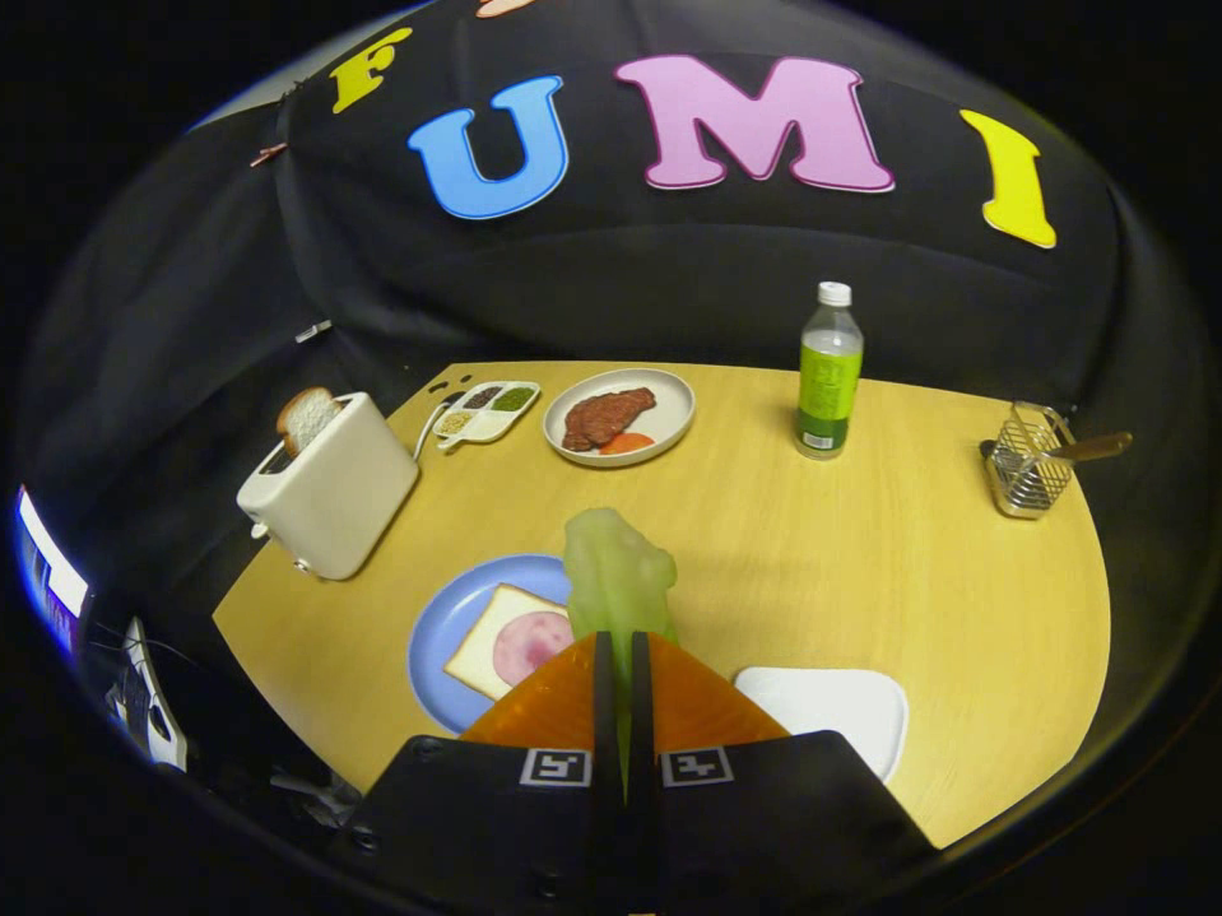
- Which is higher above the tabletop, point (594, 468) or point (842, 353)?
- point (842, 353)
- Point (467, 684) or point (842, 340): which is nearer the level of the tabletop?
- point (467, 684)
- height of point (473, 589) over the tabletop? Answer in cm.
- ~1.9 cm
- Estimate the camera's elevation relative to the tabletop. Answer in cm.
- ~33.6 cm
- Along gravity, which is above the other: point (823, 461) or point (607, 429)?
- point (607, 429)
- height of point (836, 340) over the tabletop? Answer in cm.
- ~16.5 cm
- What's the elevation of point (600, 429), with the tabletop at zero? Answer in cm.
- ~2.8 cm
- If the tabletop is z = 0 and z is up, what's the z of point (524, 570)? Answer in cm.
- ~1.7 cm
